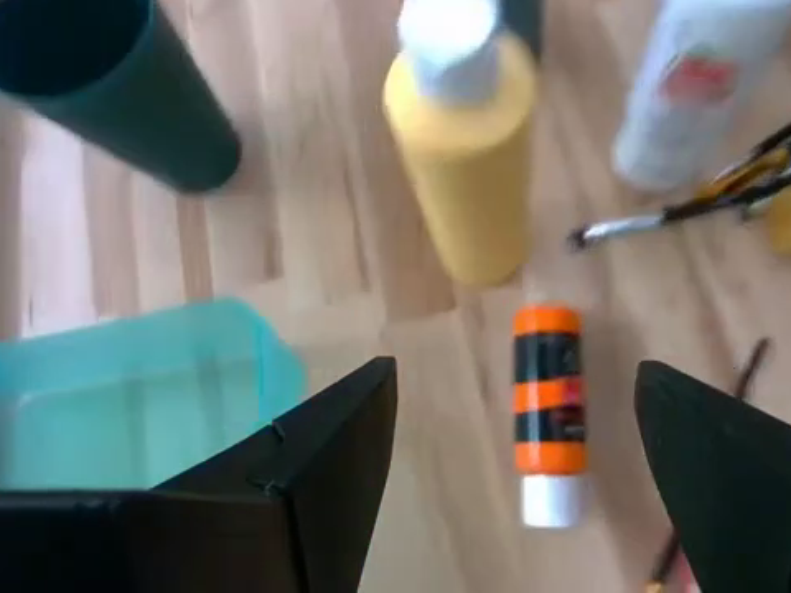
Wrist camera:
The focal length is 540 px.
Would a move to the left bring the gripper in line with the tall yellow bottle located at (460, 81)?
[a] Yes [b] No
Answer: [a]
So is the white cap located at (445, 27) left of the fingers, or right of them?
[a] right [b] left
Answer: [b]
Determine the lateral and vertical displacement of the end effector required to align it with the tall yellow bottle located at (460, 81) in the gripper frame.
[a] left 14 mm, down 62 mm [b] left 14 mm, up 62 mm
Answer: [b]
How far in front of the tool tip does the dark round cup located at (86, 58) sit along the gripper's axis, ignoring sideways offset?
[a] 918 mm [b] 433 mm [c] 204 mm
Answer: [c]
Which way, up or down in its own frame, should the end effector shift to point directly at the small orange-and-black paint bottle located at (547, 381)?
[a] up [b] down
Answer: [b]
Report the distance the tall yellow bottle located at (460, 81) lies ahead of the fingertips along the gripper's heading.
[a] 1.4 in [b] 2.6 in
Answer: [b]
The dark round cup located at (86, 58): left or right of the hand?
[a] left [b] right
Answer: [a]
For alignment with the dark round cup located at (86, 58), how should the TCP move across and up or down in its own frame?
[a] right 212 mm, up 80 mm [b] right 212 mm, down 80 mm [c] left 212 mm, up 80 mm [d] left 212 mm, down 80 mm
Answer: [c]
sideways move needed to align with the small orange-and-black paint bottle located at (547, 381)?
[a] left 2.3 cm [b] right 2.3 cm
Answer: [b]
